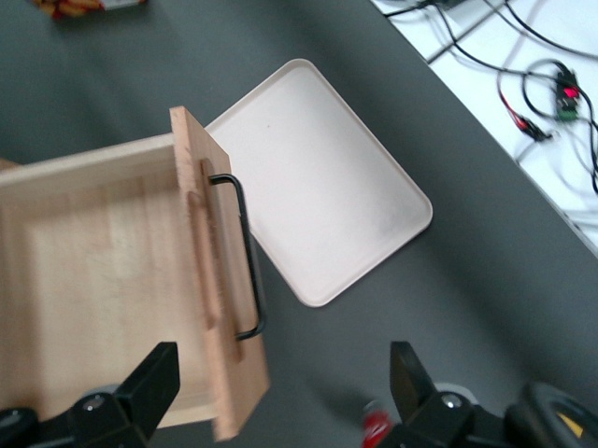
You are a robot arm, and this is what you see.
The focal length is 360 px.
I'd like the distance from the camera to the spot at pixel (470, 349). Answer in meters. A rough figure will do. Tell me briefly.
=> Looks like 0.57 metres.
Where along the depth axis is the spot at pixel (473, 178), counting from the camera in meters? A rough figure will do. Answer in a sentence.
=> The depth is 0.61 metres.
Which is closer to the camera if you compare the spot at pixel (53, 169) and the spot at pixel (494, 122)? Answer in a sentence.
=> The spot at pixel (53, 169) sits closer.
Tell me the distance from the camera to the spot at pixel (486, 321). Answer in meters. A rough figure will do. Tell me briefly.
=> Around 0.58 metres.
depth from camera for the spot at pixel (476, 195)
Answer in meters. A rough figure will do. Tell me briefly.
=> Somewhere near 0.60 metres.
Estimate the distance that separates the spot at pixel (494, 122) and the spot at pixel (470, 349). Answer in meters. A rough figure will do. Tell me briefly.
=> 0.39 metres
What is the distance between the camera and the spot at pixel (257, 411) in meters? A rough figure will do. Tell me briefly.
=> Around 0.60 metres.
